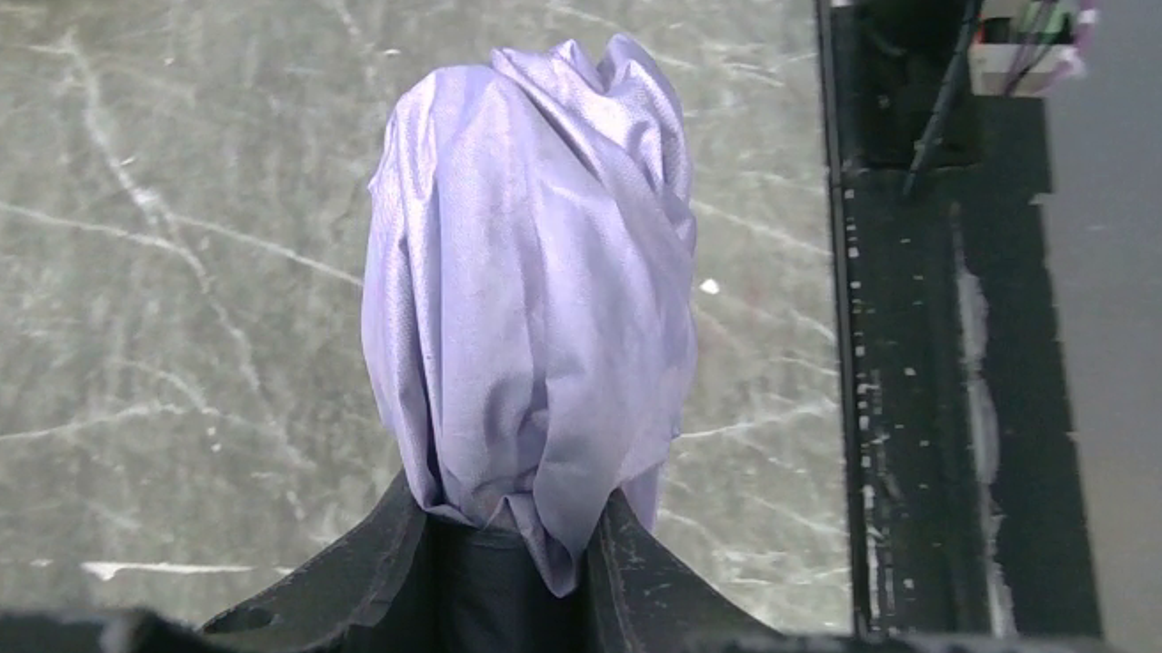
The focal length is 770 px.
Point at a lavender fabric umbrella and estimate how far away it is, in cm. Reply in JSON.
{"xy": [532, 236], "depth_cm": 10.2}
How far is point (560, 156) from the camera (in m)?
0.10
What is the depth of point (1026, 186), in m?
0.46
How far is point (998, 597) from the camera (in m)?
0.40
